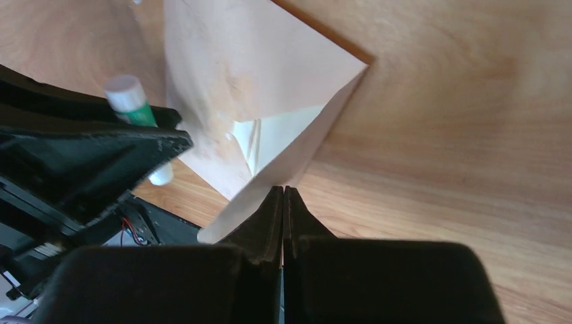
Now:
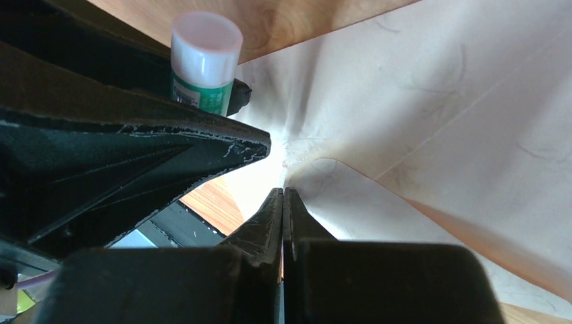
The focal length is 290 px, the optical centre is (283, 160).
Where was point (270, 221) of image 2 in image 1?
on the gripper
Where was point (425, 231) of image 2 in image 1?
[312, 169]
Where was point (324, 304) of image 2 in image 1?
on the gripper
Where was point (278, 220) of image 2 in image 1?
on the gripper
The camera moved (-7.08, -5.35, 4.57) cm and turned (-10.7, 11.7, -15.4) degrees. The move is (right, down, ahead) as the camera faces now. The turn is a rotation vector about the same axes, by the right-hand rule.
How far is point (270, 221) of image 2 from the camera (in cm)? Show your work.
Same point in image 1: it moves with the camera, so can't triangulate
Estimated depth ≈ 9.6 cm
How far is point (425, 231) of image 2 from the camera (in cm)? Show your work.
Same point in image 1: (312, 169)
Lens distortion: small
Without the rotation = (312, 169) rotated by (10.7, -11.7, 15.4) degrees = (257, 114)
Parallax in x = 257 - 425 = -168 px
Pixels from centre = 257 - 283 = -26 px
Depth = (focal length · move right - pixels from centre · move ahead) / parallax = (290 · (-7.08) - (-26) · 4.57) / (-168) = (-2053.2 - (-118.82)) / (-168) = -1934.38 / (-168) = 11.5 cm
